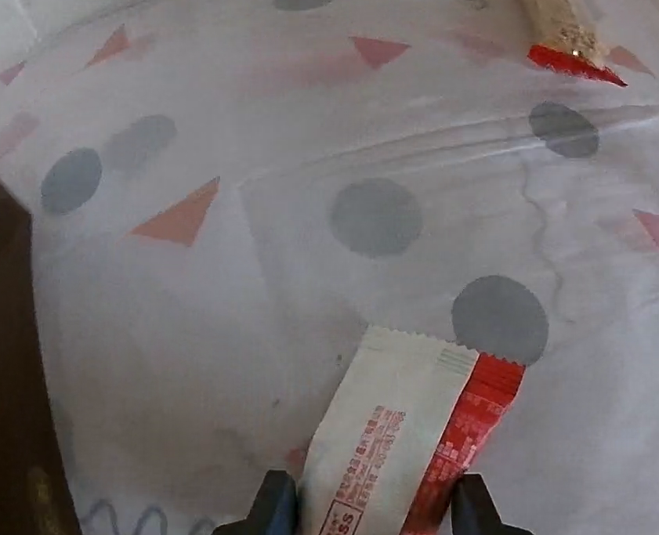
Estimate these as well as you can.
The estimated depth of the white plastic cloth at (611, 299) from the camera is 6.2 inches.
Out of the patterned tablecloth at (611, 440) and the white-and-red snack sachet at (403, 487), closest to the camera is the white-and-red snack sachet.
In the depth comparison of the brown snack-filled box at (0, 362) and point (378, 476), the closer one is point (378, 476).
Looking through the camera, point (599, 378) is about 5.7 inches away.
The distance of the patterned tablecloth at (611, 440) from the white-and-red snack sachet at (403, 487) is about 3.3 inches.
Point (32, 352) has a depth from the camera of 6.1 inches.
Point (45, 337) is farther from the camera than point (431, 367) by 1.6 inches.
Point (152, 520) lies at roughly 5.2 inches from the camera.
